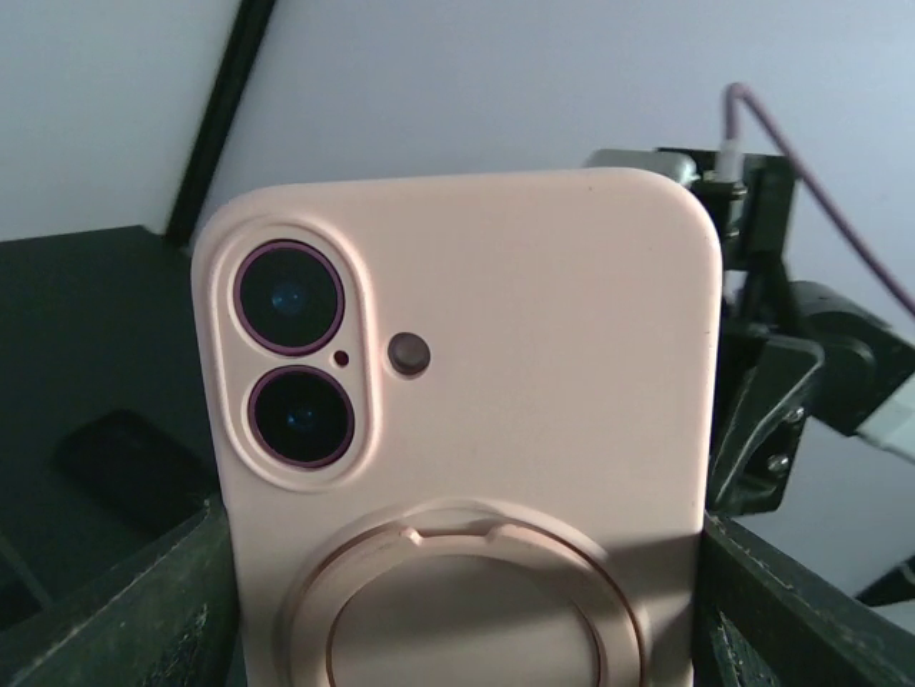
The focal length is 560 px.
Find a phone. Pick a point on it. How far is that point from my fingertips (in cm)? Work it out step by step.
Where the fingertips would meet: at (462, 542), depth ≈ 9.6 cm
Phone: at (459, 368), depth ≈ 7.9 cm
Forward = object depth − fingertip depth = 7.9 − 9.6 = -1.7 cm
Right of the fingertips ≈ 0.0 cm
Down from the fingertips ≈ -3.0 cm
Distance = √(forward² + right² + down²) = √((-1.7)² + 0.0² + (-3.0)²) = 3.4 cm
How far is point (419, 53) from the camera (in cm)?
65.1
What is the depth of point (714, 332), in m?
0.077
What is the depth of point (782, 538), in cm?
67.6
